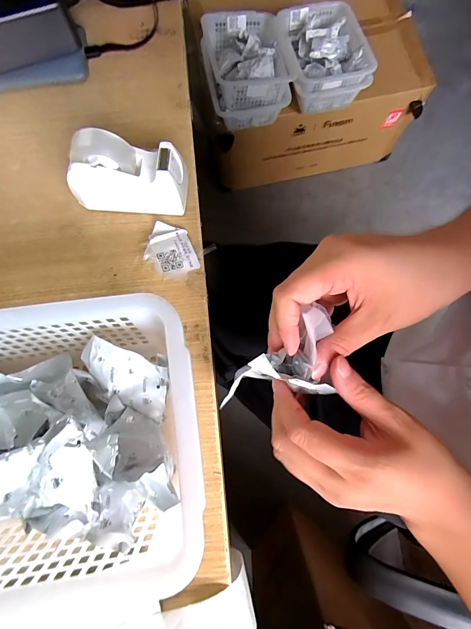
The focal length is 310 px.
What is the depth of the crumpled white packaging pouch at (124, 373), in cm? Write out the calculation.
Opposite edges: (81, 355), (166, 397)
Actual span ≈ 7.9 cm
Span in pixels = √((166 − 81)² + (397 − 355)²) = 95 px
Distance from the camera = focal length × actual span ÷ span in pixels = 310 × 7.9 ÷ 95 = 25.8 cm
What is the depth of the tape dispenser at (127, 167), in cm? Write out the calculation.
Opposite edges: (66, 172), (187, 172)
Actual span ≈ 12.1 cm
Span in pixels = 187 − 66 = 121 px
Distance from the camera = focal length × actual span ÷ span in pixels = 310 × 12.1 ÷ 121 = 31.0 cm
